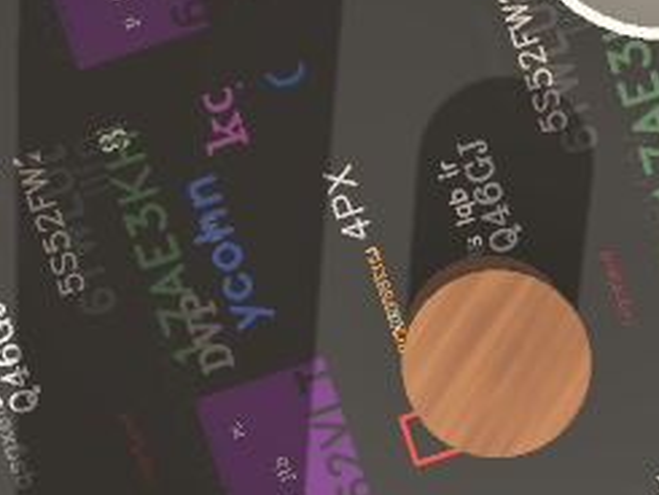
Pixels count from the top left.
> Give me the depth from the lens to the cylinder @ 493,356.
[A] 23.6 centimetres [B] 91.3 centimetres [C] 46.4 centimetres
A
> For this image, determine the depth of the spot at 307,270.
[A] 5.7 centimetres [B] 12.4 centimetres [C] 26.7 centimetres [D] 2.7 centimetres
C
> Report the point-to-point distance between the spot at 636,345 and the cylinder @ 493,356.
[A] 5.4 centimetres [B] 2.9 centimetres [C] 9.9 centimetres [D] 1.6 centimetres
A
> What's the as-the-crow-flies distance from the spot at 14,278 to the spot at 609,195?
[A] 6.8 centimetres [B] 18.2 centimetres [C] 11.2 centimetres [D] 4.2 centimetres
B
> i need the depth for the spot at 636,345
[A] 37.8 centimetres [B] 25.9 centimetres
B
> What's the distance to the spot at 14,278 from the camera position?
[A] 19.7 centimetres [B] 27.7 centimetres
B
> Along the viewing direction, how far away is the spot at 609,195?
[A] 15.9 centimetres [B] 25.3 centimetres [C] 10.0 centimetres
B
